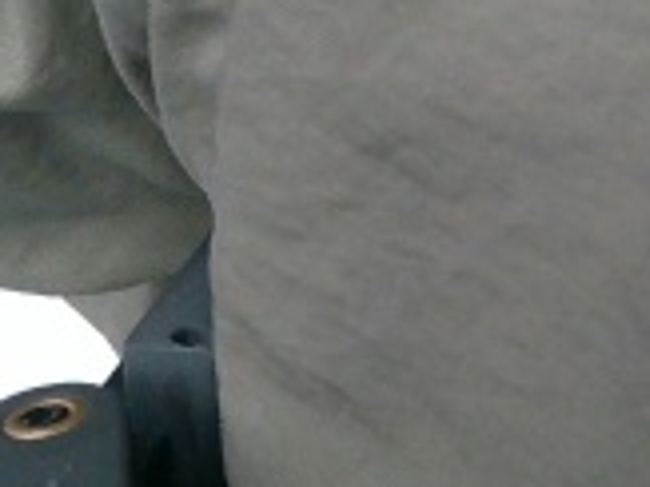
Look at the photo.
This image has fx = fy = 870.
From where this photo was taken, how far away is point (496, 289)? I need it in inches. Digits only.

2.4

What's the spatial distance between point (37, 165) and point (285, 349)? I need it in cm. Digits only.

5.0

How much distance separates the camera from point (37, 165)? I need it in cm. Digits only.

10.7

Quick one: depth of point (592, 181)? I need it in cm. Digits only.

5.9

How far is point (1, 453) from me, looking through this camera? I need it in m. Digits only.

0.078

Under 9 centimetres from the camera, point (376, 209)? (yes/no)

Yes

